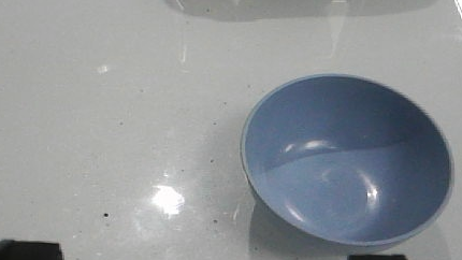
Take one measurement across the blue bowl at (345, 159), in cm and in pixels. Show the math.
Real size ≈ 13.2 cm
Opposite edges: (246, 122), (448, 198)
Size in the image = √((448 - 246)² + (198 - 122)²) = 216 px
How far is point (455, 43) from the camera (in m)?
0.477
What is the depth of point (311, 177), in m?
0.388
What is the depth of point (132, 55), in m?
0.467
